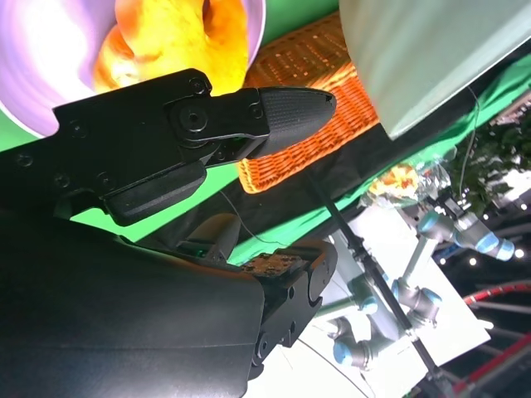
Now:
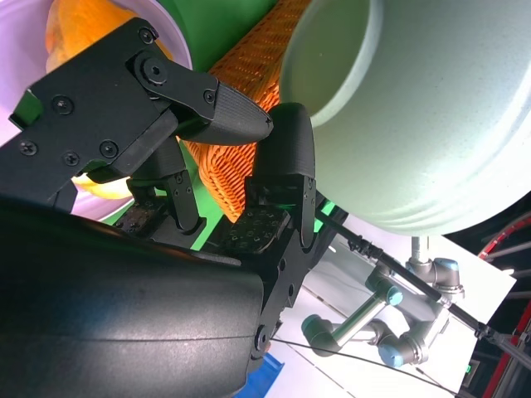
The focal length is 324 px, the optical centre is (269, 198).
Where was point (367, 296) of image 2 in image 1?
[345, 295]
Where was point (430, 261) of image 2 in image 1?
[417, 288]
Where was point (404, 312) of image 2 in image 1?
[372, 322]
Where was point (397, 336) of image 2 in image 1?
[356, 340]
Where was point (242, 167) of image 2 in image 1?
hidden
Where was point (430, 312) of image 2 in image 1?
[395, 332]
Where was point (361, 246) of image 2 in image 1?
[357, 253]
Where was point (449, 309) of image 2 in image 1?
[413, 342]
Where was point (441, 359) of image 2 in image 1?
[387, 376]
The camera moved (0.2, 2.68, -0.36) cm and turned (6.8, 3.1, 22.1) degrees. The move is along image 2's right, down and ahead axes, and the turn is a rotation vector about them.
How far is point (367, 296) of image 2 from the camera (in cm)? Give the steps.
Same point in image 1: (345, 295)
Lens distortion: small
Without the rotation = (345, 295) rotated by (-6.8, -3.1, -22.1) degrees = (368, 302)
Parallax in y = 302 - 296 = 6 px, too small to triangulate
Depth by eye ≈ 181.9 cm
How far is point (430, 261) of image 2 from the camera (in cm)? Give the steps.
Same point in image 1: (417, 288)
Lens distortion: small
Without the rotation = (417, 288) rotated by (-6.8, -3.1, -22.1) degrees = (431, 267)
Parallax in y = 267 - 261 = 6 px, too small to triangulate
Depth by eye ≈ 164.7 cm
